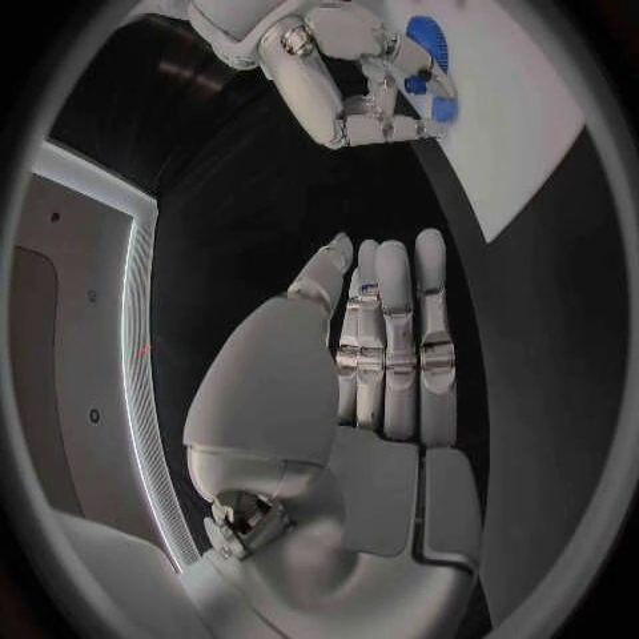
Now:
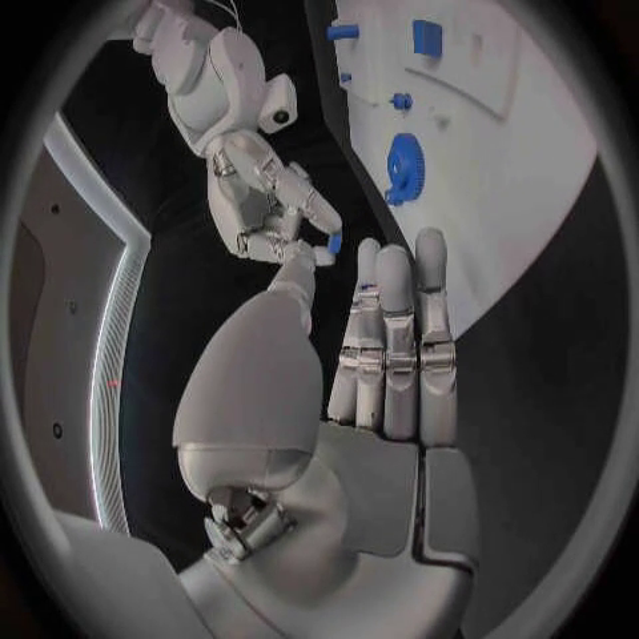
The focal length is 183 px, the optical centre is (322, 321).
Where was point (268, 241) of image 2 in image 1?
moved
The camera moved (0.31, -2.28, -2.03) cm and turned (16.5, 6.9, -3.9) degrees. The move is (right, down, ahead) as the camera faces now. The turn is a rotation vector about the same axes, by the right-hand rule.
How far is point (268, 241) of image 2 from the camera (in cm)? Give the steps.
In image 1: it moved, so can't triangulate
Depth ≈ 15.7 cm
